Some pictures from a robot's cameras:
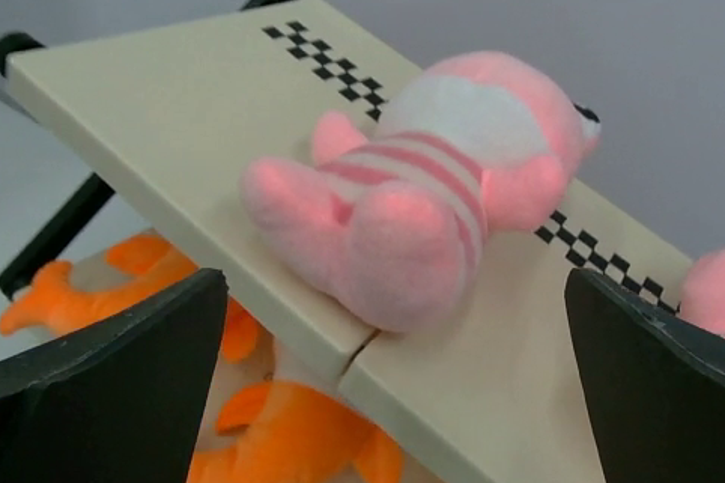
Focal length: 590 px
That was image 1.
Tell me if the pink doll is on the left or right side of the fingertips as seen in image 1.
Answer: right
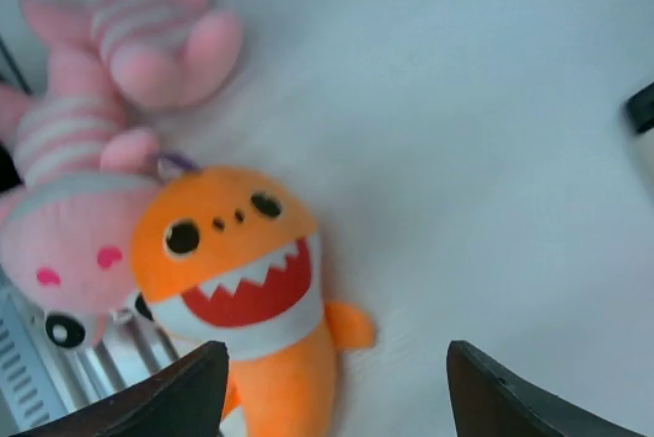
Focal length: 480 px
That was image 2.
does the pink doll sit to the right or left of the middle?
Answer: left
